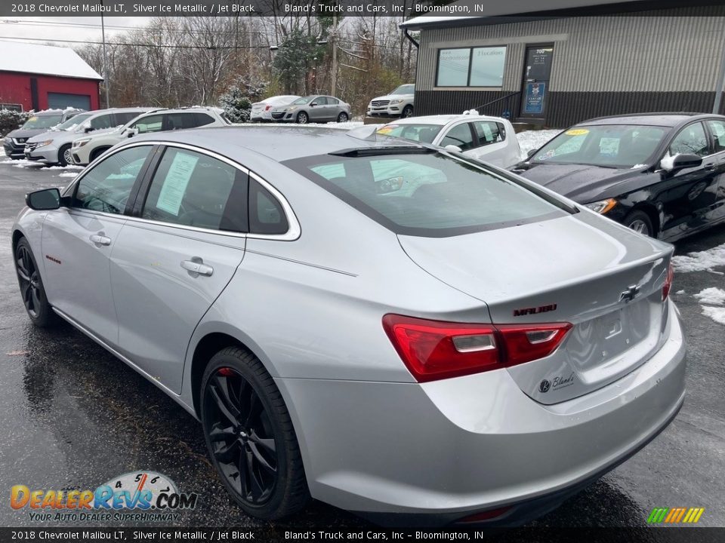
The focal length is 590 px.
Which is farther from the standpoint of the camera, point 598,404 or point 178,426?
point 178,426

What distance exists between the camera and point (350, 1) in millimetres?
41719

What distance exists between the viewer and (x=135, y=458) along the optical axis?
291 centimetres

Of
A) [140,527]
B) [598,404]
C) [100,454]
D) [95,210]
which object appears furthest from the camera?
[95,210]

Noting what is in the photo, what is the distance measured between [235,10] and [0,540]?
5588 centimetres

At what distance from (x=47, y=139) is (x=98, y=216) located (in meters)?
16.8

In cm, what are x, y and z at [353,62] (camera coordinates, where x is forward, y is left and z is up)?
(4378, 64, 1554)

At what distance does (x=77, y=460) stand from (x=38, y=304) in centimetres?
200

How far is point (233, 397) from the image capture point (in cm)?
248

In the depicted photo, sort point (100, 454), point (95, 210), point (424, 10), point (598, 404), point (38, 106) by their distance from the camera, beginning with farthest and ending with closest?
1. point (38, 106)
2. point (424, 10)
3. point (95, 210)
4. point (100, 454)
5. point (598, 404)

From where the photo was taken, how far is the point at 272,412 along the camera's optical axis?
7.24 ft

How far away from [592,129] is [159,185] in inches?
226

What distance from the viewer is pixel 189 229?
2.83 m

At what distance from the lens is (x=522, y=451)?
184cm

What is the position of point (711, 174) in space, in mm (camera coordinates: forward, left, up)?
(6762, -4001, 1112)

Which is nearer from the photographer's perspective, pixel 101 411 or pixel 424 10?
pixel 101 411

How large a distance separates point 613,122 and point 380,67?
31921 mm

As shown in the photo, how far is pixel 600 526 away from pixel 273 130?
8.35ft

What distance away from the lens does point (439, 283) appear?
76.4 inches

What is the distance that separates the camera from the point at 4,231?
8.28 meters

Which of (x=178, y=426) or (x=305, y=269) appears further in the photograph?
(x=178, y=426)

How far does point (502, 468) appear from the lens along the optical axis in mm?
1829

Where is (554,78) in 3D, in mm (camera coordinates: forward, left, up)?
(18766, -6111, 6135)
